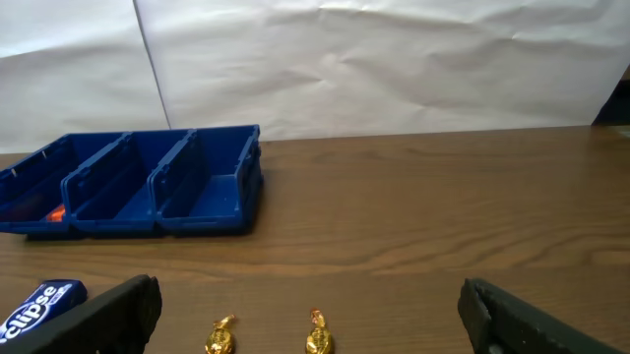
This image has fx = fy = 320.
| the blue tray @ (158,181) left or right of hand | Left |
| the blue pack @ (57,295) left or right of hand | Left |
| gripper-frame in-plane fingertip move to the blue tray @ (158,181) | 7.0 inches left; 3.8 inches down |
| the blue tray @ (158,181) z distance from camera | 14.1 inches |
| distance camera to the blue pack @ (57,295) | 11.2 inches |
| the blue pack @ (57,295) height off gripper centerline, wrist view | 6.0 inches down |
